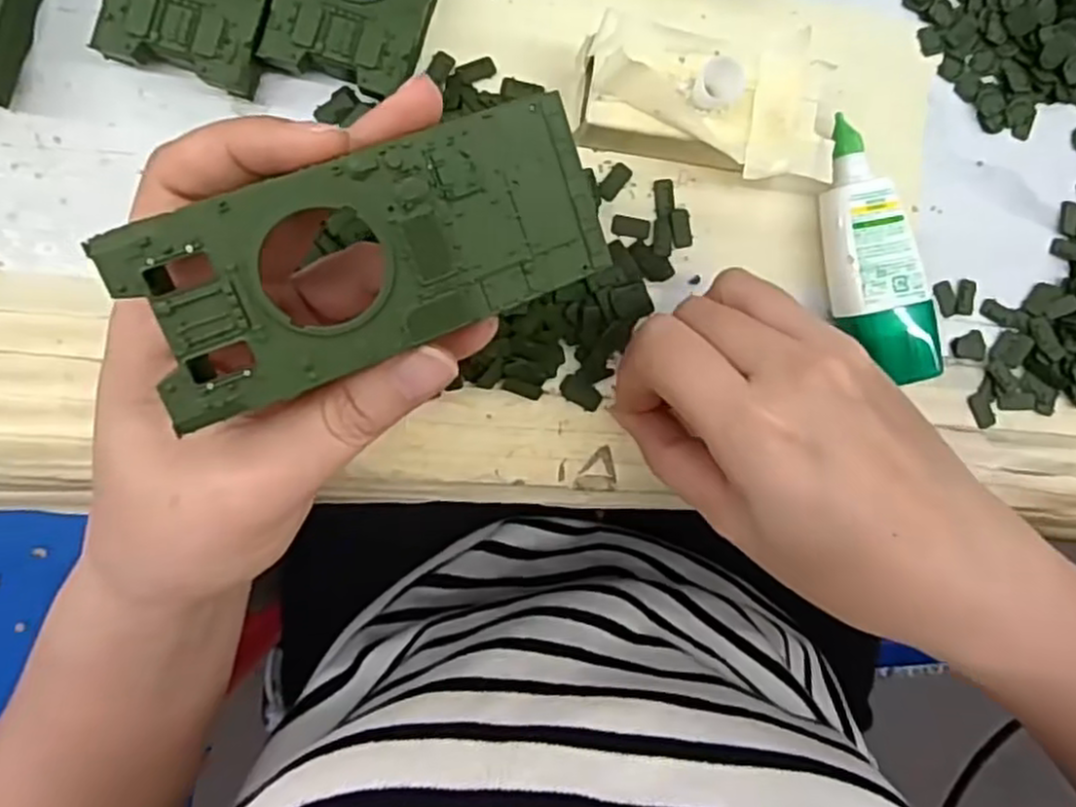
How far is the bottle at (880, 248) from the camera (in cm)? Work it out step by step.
Edge pixels: (836, 114), (913, 384)
Actual size ~ 10.4 cm
Size in the image = sqrt((913 - 836)**2 + (384 - 114)**2) = 281 px
Focal length ~ 740 px
Distance = focal length * actual size / size in the image = 740 * 10.4 / 281 = 27.4 cm
